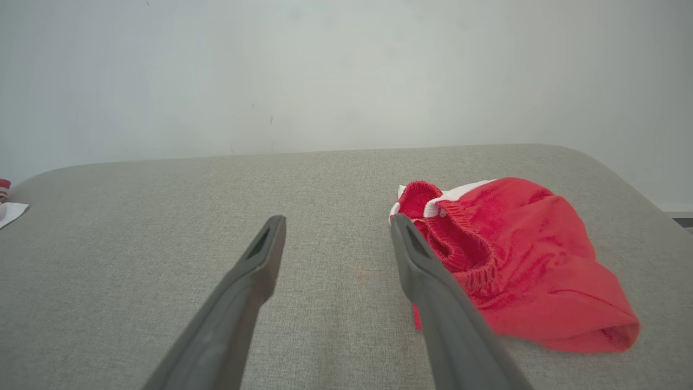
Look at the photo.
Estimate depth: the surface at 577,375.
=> 15.9 cm
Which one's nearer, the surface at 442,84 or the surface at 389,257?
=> the surface at 389,257
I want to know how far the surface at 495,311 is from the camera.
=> 16.6 cm
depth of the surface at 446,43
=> 46.6 cm
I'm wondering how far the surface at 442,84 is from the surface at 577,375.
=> 47.6 cm
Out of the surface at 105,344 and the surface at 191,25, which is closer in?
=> the surface at 105,344
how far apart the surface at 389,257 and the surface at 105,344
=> 23.5 cm
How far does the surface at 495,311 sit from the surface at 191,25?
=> 63.0 cm
